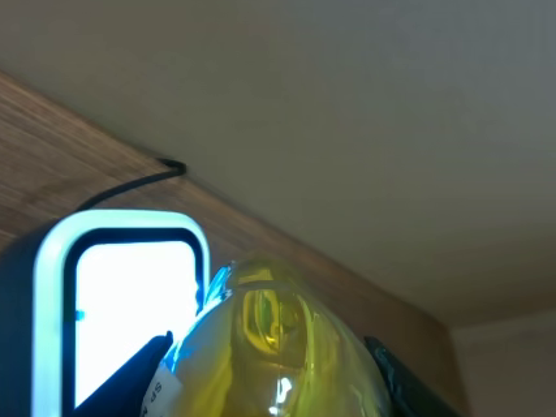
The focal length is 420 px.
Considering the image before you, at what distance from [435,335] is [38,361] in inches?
27.81

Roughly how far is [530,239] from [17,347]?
0.50 m

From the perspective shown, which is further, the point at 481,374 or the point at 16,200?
the point at 481,374

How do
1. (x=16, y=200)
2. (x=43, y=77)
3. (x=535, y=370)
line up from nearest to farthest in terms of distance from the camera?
(x=16, y=200), (x=43, y=77), (x=535, y=370)

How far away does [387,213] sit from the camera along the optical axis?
42.0 cm

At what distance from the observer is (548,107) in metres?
0.30

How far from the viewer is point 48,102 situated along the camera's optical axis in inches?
10.77

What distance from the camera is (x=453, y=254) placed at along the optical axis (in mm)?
508

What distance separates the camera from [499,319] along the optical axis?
72.6 cm

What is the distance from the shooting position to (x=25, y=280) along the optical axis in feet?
0.49

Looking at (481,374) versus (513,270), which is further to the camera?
(481,374)

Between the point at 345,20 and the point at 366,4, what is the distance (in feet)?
0.04

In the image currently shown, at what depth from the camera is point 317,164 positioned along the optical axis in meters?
0.35

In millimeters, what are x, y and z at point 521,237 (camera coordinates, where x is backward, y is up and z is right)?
(-475, -32, 270)

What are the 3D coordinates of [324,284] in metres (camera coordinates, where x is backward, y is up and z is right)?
(-0.485, -0.087, 0.053)

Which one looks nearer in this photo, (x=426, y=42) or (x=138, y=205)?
(x=426, y=42)

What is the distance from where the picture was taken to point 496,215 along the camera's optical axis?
42.9 centimetres

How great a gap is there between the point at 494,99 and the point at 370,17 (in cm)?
11.7

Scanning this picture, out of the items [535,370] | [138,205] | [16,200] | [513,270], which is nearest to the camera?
[16,200]

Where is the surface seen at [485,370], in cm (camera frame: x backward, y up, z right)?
(-73.6, -27.8, 35.5)

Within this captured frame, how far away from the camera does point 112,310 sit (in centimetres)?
16.9

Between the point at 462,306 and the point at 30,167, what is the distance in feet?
2.11

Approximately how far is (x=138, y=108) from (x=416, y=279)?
435 mm
